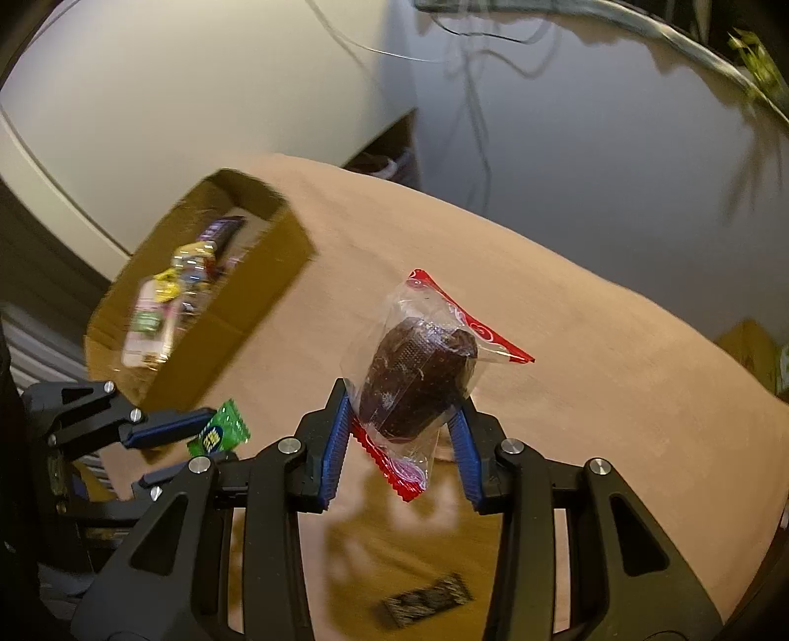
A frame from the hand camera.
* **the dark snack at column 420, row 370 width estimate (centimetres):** 3
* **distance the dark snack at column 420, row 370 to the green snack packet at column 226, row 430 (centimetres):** 10
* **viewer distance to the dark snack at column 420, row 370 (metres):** 0.08
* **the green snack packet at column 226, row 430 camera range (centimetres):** 12
